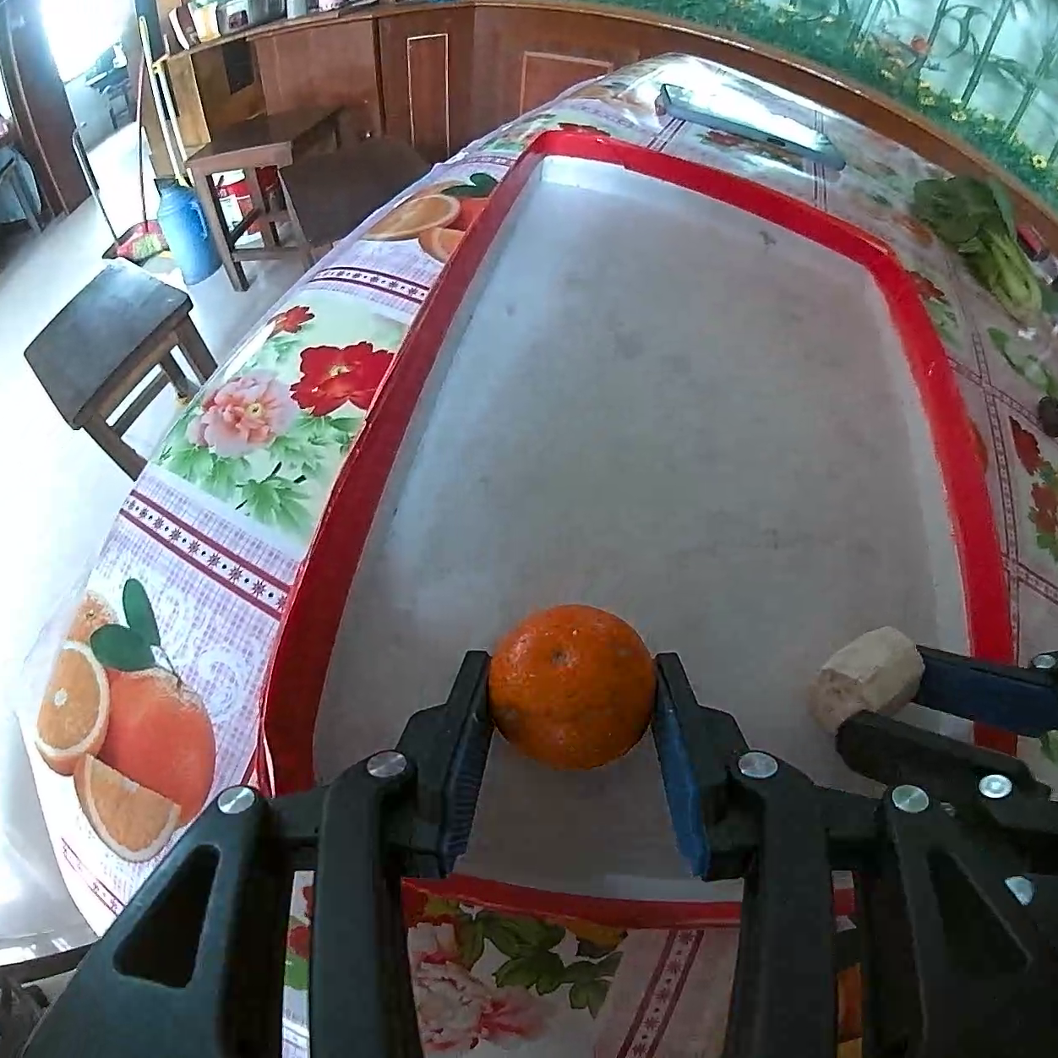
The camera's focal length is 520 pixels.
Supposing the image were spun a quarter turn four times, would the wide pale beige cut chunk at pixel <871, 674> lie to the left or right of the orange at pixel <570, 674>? Right.
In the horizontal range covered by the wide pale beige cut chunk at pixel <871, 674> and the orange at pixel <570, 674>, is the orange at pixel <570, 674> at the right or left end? Left.
